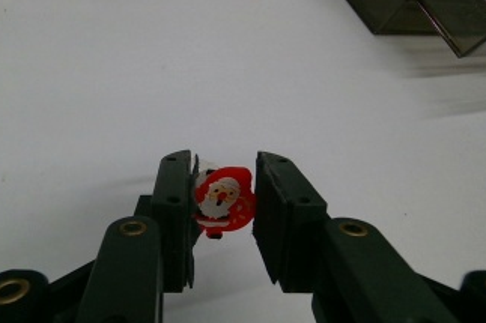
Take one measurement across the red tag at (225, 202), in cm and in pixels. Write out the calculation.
Actual span ≈ 2.0 cm
Edges: (223, 169), (227, 230)
Span in the image = √((227 − 223)² + (230 − 169)²) = 61 px
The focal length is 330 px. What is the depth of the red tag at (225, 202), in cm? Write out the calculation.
Distance = focal length × actual span / span in the image = 330 × 2.0 / 61 = 10.8 cm
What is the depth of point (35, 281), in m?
0.061
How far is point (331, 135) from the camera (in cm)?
19.9
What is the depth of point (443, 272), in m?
0.170
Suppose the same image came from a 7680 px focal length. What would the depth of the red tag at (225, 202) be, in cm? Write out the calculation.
Distance = focal length × actual span / span in the image = 7680 × 2.0 / 61 = 251.8 cm
